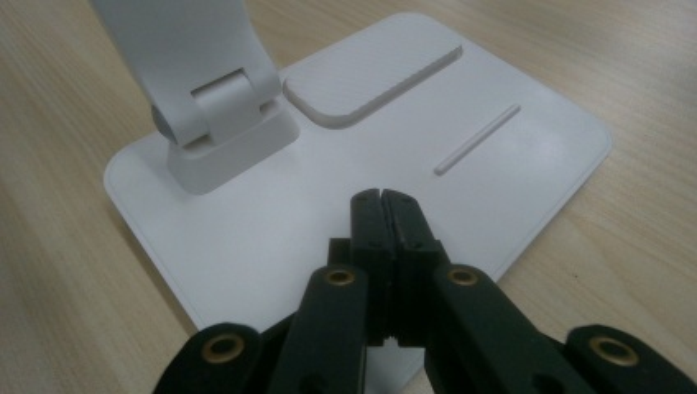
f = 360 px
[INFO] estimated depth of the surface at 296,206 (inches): 4.8
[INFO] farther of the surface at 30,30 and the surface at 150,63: surface at 30,30
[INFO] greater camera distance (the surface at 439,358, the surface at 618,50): surface at 618,50
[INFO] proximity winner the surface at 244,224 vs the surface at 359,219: surface at 359,219
